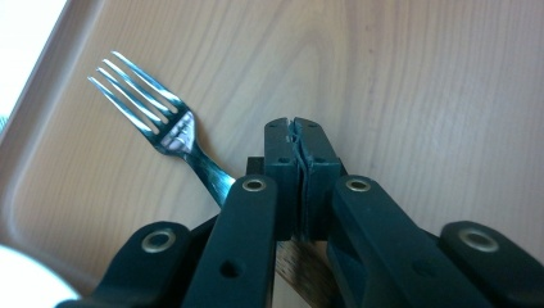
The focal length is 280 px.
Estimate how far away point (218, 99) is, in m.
0.128
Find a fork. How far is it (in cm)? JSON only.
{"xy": [175, 141], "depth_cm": 12.7}
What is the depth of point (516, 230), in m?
0.088
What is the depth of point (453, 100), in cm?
10.2
